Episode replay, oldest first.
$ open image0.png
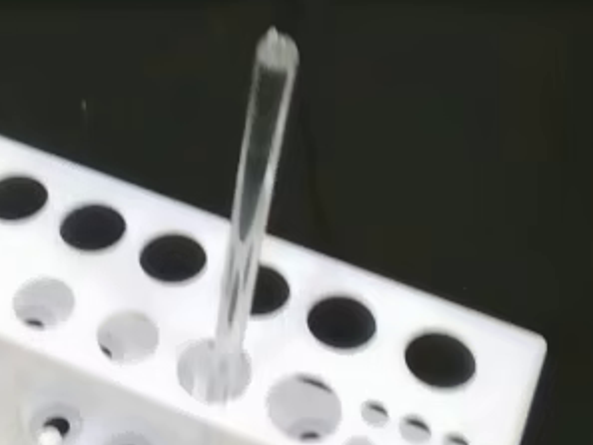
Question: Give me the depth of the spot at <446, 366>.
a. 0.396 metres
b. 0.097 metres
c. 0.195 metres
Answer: a

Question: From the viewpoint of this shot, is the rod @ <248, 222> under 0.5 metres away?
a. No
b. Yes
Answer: b

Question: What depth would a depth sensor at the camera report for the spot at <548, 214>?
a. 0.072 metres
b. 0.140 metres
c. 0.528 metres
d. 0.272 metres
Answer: c

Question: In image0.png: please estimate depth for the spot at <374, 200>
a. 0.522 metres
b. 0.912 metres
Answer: a

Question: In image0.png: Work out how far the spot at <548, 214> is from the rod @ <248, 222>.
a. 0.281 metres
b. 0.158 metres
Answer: a

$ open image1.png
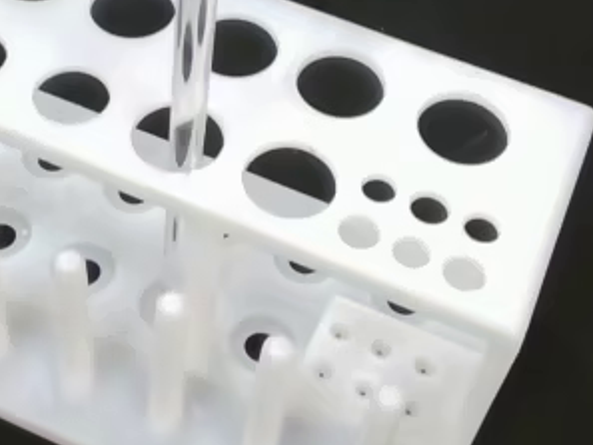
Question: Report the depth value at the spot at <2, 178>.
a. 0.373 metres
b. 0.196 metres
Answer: a

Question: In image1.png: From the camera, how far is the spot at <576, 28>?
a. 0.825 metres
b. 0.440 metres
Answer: b

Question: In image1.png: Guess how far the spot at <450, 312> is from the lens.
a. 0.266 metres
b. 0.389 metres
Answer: a

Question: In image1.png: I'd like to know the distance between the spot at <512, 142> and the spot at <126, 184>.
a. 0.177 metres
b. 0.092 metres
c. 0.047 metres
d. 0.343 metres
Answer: b

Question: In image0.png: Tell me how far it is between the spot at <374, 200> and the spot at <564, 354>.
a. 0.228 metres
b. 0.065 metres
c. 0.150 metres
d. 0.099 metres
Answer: d

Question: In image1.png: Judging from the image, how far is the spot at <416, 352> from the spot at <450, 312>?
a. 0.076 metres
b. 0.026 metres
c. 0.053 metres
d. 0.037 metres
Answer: a

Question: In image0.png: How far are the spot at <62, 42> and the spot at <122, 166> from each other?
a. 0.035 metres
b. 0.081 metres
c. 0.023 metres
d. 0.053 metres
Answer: b

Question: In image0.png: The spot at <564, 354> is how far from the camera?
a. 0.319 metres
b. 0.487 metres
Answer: b

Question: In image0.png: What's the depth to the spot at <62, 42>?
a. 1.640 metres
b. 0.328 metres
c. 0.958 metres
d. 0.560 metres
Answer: d

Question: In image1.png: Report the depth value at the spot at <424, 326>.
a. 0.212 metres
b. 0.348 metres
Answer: b

